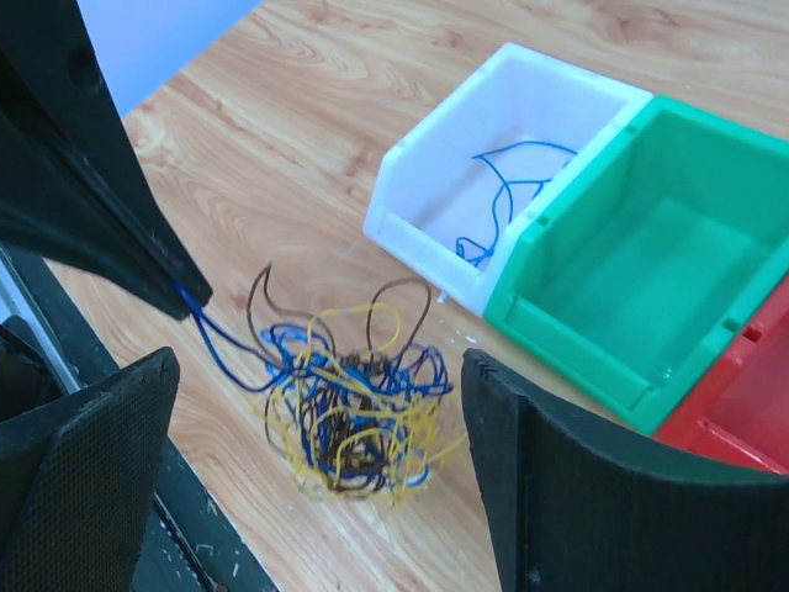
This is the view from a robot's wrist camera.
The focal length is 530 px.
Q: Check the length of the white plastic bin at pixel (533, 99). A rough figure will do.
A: 187 mm end to end.
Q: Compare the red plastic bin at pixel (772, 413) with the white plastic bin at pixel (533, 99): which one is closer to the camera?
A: The red plastic bin, it seems.
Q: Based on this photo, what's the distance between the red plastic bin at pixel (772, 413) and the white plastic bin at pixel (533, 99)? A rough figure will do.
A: 270 mm
